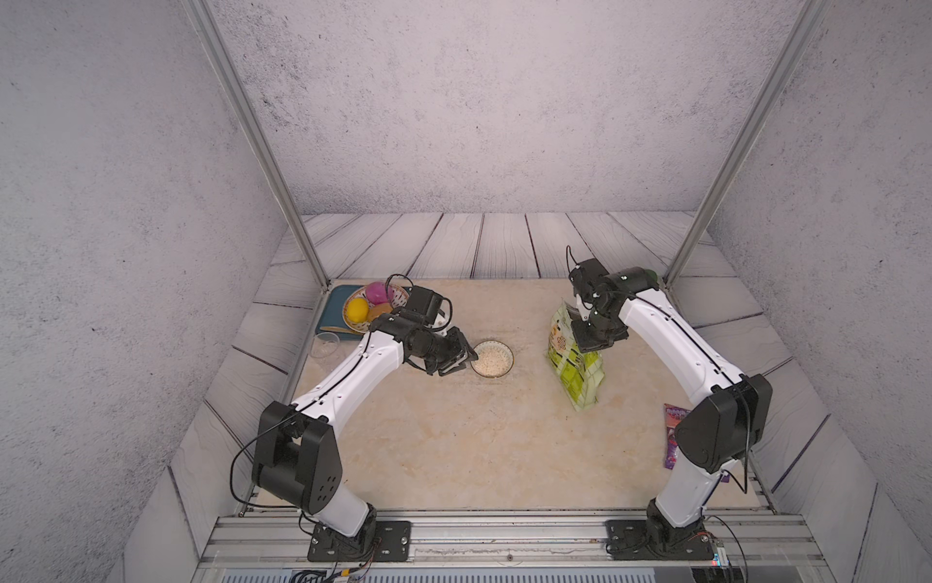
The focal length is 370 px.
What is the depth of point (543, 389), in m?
0.981
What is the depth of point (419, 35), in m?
0.759
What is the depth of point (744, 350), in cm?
93.0
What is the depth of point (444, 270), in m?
1.249
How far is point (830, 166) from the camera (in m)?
0.702
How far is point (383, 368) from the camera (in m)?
0.562
